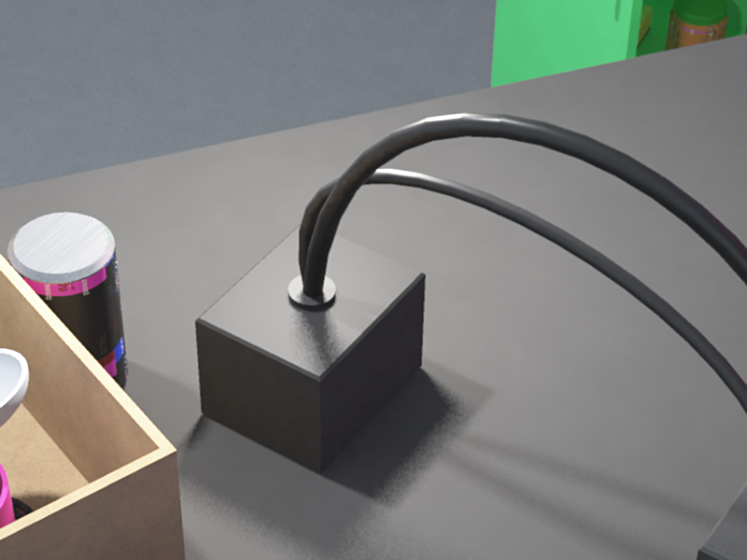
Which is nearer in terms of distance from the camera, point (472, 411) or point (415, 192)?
point (472, 411)

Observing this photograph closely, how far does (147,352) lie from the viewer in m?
1.29

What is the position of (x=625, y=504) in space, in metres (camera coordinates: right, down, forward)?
(0.157, 0.140, 1.192)

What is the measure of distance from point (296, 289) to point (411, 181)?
12.8cm

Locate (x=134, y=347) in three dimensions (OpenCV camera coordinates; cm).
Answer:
(-16.1, 4.6, 129.1)

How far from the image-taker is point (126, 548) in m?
1.08

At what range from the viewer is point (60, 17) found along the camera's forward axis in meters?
3.20

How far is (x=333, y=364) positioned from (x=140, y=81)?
197.1 centimetres

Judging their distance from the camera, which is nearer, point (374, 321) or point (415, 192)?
point (374, 321)

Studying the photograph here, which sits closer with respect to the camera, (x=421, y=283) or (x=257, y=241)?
(x=421, y=283)

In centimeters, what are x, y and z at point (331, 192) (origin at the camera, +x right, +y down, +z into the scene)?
(-2.5, -5.1, 111.1)

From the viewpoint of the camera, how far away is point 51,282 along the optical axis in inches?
45.78

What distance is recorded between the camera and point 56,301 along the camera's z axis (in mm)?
1173

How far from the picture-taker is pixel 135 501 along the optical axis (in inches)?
41.81

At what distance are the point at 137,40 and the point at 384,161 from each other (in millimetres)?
2150

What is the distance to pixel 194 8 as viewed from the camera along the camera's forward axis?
10.564 ft

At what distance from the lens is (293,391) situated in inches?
46.13

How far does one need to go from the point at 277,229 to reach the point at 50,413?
0.26m

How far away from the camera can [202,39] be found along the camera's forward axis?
3.15m

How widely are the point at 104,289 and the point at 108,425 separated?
0.10m

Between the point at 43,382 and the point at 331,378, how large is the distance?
18.2cm
